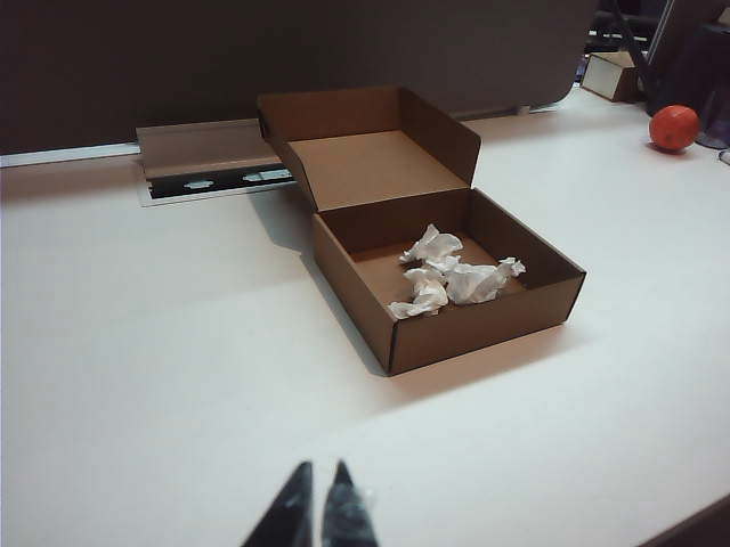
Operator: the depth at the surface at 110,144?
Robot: Roughly 70.5 cm from the viewpoint.
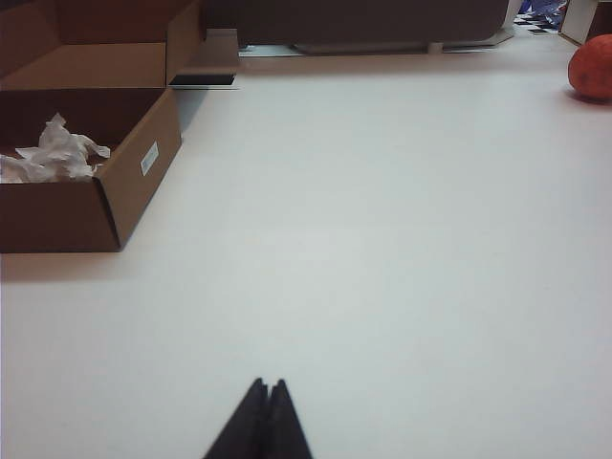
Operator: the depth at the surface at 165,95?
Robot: Roughly 42.1 cm from the viewpoint.
